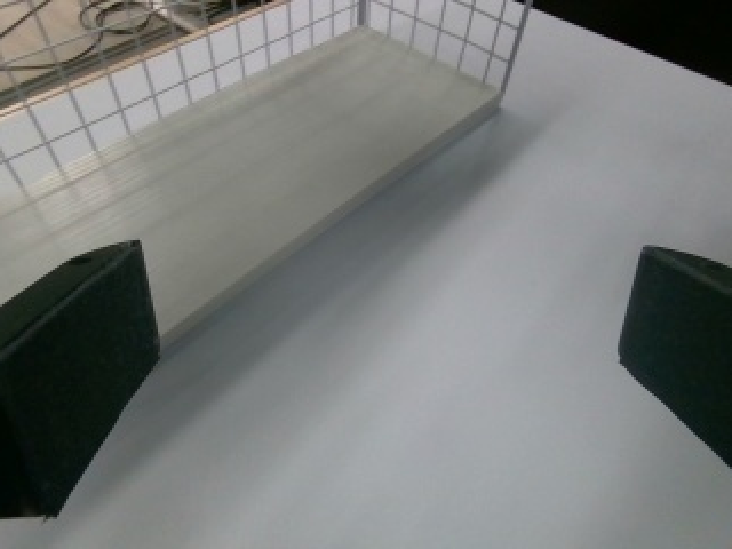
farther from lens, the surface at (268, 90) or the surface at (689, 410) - the surface at (268, 90)
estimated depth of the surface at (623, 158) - 37.4 centimetres
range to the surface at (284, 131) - 34.6 centimetres
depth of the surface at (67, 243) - 27.4 centimetres
